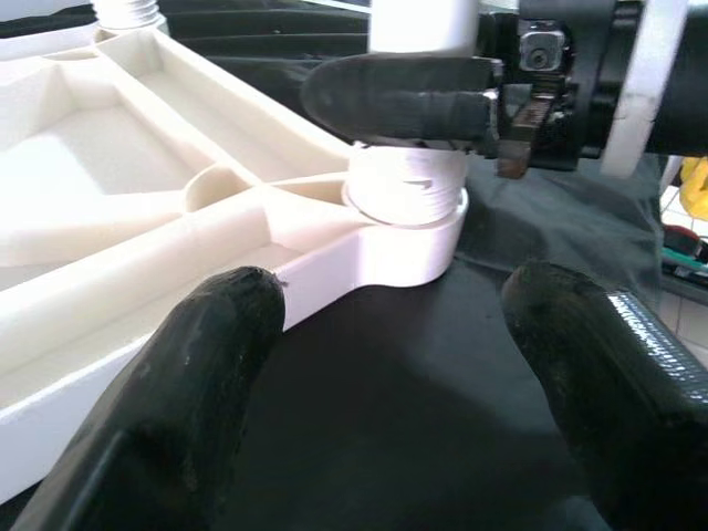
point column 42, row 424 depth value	0.12 metres
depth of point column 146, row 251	0.17 metres
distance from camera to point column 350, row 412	0.16 metres
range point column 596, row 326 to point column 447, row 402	0.10 metres
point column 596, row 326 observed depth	0.07 metres
